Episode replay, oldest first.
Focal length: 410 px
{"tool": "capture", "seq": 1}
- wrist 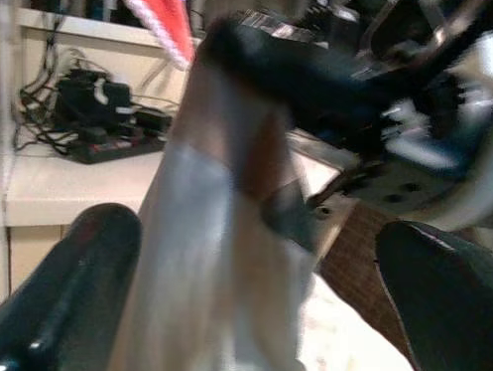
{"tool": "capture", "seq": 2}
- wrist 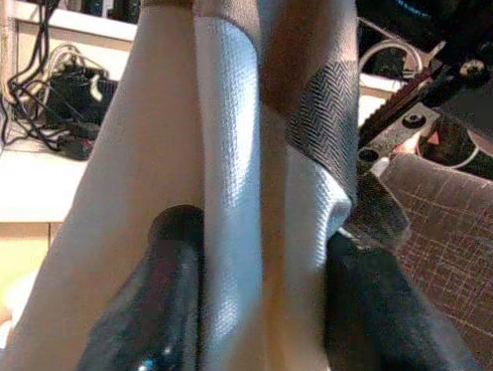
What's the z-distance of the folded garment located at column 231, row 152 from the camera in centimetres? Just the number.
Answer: 7.2
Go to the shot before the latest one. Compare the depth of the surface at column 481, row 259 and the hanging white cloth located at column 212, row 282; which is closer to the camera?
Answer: surface at column 481, row 259
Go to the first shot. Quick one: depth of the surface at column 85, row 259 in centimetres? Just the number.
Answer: 6.8
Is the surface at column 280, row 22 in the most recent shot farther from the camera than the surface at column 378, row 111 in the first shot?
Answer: no
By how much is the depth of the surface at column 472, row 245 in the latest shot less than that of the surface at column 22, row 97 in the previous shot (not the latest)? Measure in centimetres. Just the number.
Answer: 16.6
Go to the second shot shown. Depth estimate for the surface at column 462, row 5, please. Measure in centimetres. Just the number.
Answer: 9.6
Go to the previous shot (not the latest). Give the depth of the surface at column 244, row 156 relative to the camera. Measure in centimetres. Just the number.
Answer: 14.3
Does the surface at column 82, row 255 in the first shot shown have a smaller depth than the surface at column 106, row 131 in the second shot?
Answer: yes
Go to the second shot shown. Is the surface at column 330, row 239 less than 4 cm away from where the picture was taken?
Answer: no
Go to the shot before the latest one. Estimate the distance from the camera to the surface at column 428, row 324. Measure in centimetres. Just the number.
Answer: 8.2
